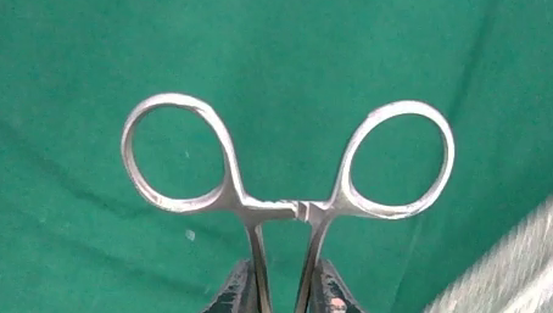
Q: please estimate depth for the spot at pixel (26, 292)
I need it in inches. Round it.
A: 11 in
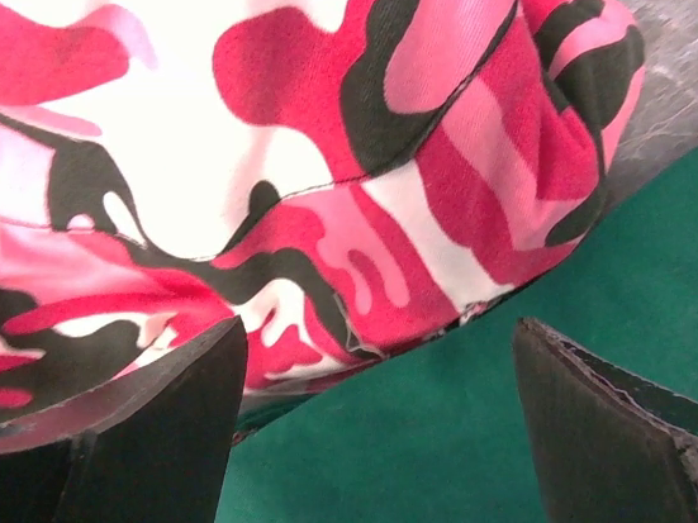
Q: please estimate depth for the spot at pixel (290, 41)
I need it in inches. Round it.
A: 5 in
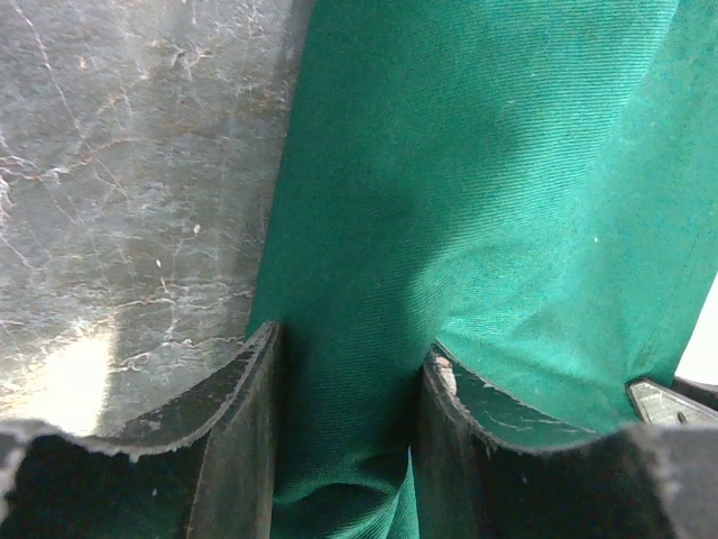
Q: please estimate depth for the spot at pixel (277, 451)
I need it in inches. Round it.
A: 5 in
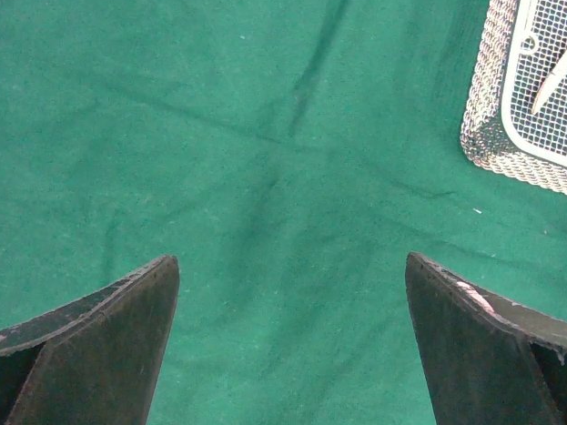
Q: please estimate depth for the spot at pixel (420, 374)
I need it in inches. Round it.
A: 11 in
